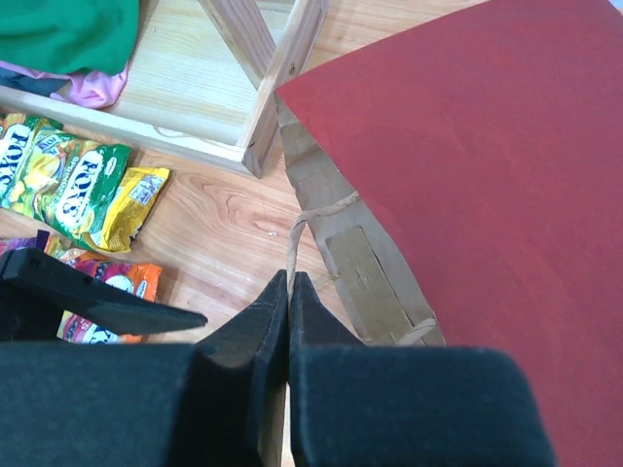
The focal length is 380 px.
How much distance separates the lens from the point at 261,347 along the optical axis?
0.076m

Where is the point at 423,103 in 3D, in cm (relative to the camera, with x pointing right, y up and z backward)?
(7.6, 8.4, -24.9)

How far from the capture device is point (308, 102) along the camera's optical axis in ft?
0.829

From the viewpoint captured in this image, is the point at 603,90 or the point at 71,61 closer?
the point at 603,90

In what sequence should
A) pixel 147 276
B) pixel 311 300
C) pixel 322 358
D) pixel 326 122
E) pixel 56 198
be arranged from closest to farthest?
pixel 322 358, pixel 311 300, pixel 326 122, pixel 147 276, pixel 56 198

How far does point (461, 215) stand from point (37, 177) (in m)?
0.531

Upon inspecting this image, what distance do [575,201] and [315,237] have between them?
0.234m

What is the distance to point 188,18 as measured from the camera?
52.3cm

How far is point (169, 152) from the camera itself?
46.9 centimetres

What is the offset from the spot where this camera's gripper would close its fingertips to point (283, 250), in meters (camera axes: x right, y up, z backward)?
(-0.021, -0.002, -0.269)

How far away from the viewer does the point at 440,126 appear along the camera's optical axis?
0.242 metres

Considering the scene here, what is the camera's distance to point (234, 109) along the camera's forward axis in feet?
1.539

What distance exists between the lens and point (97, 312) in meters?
0.250

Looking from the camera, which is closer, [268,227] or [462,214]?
[462,214]

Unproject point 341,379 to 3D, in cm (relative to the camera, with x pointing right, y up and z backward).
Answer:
(0.3, -1.2, -3.1)

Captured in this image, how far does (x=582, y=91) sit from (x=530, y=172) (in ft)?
0.260

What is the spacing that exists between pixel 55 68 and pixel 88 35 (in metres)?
0.061

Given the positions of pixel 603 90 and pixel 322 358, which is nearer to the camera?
pixel 322 358

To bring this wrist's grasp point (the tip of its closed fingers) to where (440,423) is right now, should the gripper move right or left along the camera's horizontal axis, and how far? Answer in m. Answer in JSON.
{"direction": "right", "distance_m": 0.017}

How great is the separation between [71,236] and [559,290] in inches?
20.14

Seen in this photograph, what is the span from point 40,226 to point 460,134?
0.539 metres

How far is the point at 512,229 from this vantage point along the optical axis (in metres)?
0.212

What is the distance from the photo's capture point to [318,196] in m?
0.384

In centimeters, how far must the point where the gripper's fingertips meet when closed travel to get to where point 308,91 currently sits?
15.7

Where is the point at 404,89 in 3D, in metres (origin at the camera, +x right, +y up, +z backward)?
(0.065, 0.096, -0.254)

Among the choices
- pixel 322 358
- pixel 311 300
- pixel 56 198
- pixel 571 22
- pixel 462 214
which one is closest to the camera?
pixel 322 358

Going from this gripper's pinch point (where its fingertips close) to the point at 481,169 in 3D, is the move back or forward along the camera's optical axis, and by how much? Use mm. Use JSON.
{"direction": "forward", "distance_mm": 80}
